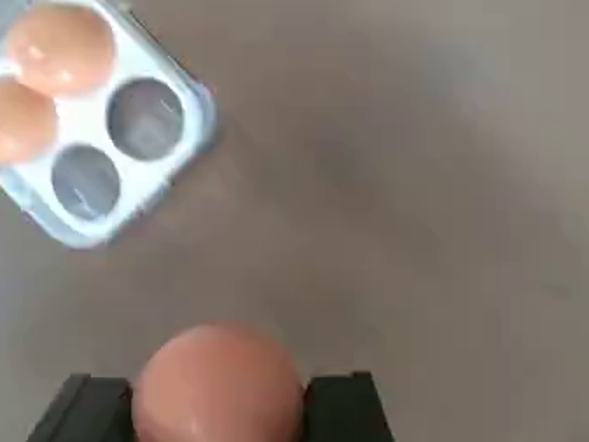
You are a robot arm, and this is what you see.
What's the length of the vector from the spot at (88, 334) to the spot at (539, 248)? In inches, please.
about 9.7 inches
What's the length of the vector from the spot at (553, 0) to the spot at (532, 306)? In inches, please.
about 5.8 inches
What's the length of the vector from the spot at (14, 421) to the spot at (207, 353)? In inches, please.
about 13.0 inches
How far does the spot at (207, 353) lie from the point of view of this shot? In inches, please.
about 5.2 inches
Depth of the spot at (553, 378) from the viewer? In inches, please.
about 13.8 inches
